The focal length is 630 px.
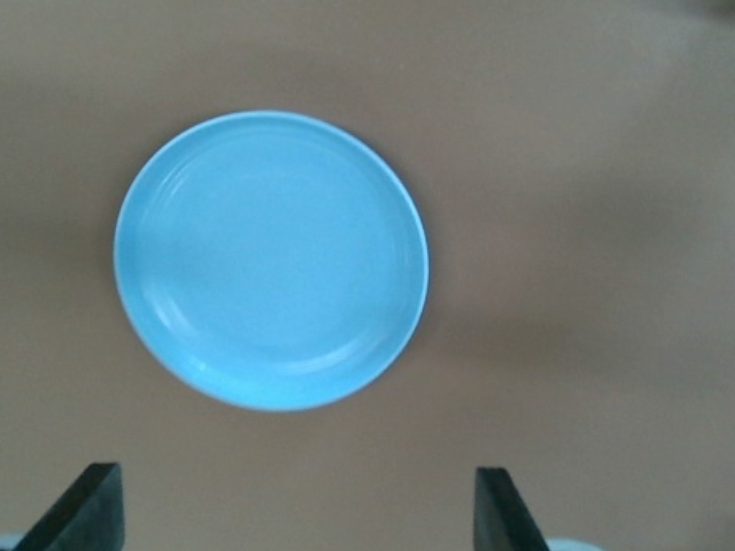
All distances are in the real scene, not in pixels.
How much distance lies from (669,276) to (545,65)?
16.2cm

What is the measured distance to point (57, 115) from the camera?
0.38 meters

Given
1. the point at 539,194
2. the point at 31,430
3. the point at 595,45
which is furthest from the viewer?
the point at 31,430

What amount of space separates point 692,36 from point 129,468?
18.90 inches

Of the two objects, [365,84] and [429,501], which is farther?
[429,501]

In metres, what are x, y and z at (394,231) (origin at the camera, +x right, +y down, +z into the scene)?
(0.017, -0.028, 0.397)

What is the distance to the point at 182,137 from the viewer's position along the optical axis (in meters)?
0.36

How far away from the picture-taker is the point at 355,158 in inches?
14.83

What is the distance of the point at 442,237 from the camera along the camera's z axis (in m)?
0.41

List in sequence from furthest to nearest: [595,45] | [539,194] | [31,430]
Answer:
[31,430]
[539,194]
[595,45]

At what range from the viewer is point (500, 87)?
0.38m

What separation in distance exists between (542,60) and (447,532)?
13.74 inches

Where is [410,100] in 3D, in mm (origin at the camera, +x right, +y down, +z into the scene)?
(26, -107, 377)

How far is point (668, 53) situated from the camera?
1.205 ft

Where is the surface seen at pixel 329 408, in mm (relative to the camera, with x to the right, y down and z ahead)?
(-27, 95, 451)

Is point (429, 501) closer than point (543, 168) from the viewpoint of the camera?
No

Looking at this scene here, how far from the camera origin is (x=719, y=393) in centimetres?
44.4

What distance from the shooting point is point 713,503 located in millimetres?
476

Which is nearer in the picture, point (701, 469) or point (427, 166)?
point (427, 166)

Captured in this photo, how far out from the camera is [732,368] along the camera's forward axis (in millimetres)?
437

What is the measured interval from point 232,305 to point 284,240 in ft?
0.19

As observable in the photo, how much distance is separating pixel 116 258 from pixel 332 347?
0.15 meters

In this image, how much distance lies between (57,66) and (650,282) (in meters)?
0.40
